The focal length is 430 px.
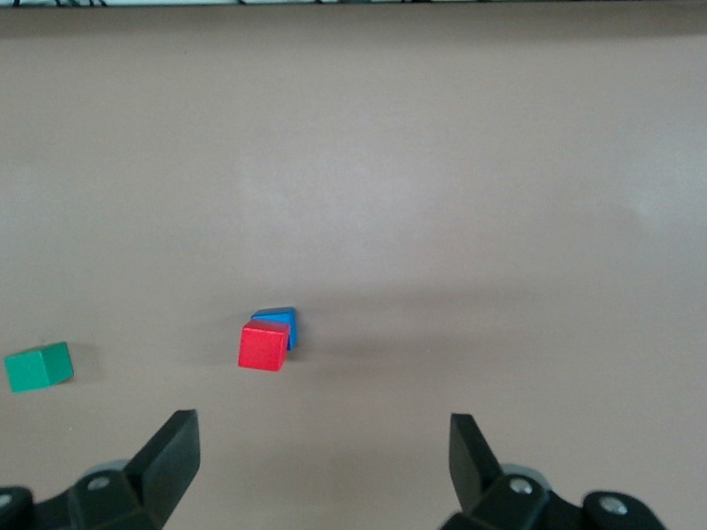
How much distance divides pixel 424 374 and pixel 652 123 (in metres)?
0.465

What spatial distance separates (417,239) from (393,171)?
9.7cm

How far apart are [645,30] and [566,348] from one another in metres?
0.443

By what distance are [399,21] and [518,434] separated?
594mm

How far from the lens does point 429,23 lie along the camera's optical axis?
564 mm

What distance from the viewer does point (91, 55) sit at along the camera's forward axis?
56.3 centimetres

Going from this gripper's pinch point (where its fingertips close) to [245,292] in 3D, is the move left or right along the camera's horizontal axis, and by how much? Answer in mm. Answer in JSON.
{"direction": "left", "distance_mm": 142}

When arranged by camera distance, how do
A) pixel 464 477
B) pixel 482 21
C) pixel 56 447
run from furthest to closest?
pixel 56 447 > pixel 482 21 > pixel 464 477

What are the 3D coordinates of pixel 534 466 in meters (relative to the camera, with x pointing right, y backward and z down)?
(0.256, -0.612, 0.289)

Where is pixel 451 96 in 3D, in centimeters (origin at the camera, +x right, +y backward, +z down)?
(12.7, -57.2, -22.9)

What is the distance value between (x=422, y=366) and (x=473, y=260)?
0.164 metres

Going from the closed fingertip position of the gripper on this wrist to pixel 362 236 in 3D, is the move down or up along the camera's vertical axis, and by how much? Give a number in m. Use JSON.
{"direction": "up", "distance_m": 0.101}

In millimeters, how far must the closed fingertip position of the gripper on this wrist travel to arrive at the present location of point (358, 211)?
440

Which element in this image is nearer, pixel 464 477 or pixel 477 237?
pixel 464 477

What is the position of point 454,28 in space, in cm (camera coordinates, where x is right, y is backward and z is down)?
(13.1, -56.5, -31.8)

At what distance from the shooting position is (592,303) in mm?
595

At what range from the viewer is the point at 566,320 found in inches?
23.48

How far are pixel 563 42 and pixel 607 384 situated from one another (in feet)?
1.566

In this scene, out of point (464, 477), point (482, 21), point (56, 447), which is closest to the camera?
point (464, 477)

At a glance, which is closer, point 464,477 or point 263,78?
point 464,477

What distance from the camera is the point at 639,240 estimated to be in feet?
1.933

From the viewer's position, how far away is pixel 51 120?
56.9 cm

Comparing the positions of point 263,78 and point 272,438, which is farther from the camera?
point 272,438

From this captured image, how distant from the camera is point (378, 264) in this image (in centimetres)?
58.8

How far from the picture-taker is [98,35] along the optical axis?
0.561 m

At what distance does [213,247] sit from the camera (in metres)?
0.584

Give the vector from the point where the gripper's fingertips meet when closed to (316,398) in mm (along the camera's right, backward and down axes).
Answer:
(-45, -438, 125)
